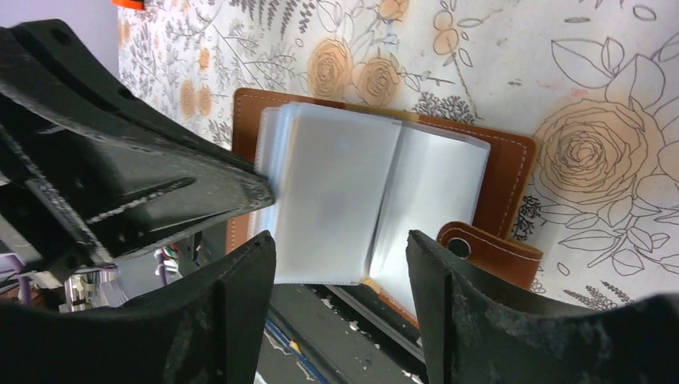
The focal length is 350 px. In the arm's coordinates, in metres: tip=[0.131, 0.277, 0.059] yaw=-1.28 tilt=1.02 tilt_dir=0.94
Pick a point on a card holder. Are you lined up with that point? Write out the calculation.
Card holder: at (480, 242)
Spot straight below the gripper: (400, 223)
Offset right in the picture ≈ 0.049 m
Offset up in the picture ≈ 0.002 m
Picture right, in the arm's axes = (cos(yaw), sin(yaw)) = (cos(-1.28), sin(-1.28)) = (0.287, -0.958)
Picture up, in the arm's axes = (-sin(yaw), cos(yaw)) = (0.958, 0.287)
Move = offset right × picture right + offset up × picture up = 0.049 × (0.287, -0.958) + 0.002 × (0.958, 0.287) = (0.016, -0.046) m
Goal = tip + move = (0.131, 0.277) + (0.016, -0.046) = (0.147, 0.231) m
Length of the move = √(0.016² + (-0.046)²) = 0.049 m
Lined up (within 0.02 m)? 0.049 ≥ 0.02, so no
